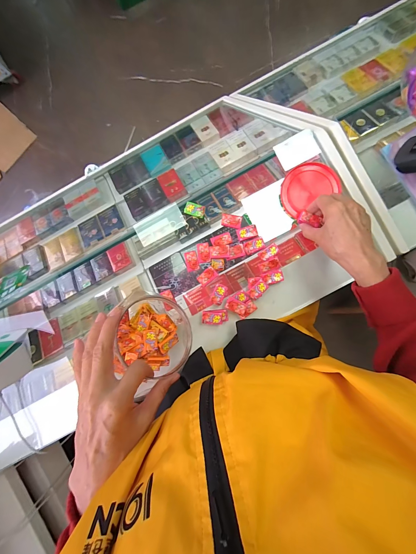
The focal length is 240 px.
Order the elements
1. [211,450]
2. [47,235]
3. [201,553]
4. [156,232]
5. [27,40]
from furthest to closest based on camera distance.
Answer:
[27,40], [47,235], [156,232], [211,450], [201,553]

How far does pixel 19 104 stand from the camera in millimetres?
1210

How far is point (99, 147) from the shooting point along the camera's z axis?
1.246 metres

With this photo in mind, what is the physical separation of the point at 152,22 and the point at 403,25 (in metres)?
1.137

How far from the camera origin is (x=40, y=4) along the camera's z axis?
1284 mm

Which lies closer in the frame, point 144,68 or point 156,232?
point 156,232

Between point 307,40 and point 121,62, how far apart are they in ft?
3.213

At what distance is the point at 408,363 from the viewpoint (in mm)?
301

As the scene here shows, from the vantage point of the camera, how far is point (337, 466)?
150 millimetres

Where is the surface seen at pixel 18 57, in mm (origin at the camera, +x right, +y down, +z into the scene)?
(-921, -1068, 1172)

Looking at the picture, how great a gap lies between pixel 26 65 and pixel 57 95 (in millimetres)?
181

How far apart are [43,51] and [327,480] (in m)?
1.883

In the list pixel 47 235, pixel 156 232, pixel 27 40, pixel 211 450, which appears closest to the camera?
pixel 211 450

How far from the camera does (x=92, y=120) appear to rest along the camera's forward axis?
1.269 metres

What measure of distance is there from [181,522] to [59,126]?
1574 mm

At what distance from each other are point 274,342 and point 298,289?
4.50 inches

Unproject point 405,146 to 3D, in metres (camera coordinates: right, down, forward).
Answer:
(0.333, -0.221, 0.406)

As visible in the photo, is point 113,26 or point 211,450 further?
point 113,26

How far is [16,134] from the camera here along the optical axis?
125.1 cm

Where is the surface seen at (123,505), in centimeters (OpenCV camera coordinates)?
(-6.7, 18.3, 19.3)

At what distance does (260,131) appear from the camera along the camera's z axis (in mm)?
657

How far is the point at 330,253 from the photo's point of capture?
13.41 inches

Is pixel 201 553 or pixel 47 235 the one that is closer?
pixel 201 553
